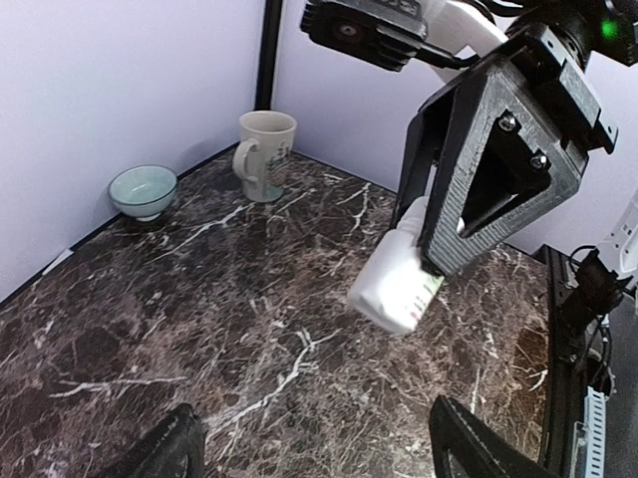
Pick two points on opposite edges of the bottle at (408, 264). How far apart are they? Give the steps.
True size ~ 2.9 cm
Opposite edges: (377, 246), (440, 284)
Size in pixels = sqrt((440 - 377)**2 + (284 - 246)**2) = 74 px
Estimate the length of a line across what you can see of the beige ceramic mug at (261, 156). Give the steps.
True size ~ 15.8 cm
Opposite edges: (254, 201), (270, 111)
Size in pixels = sqrt((270 - 254)**2 + (201 - 111)**2) = 91 px
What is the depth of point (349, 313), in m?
0.44
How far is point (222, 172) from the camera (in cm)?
64.6
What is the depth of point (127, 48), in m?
0.41
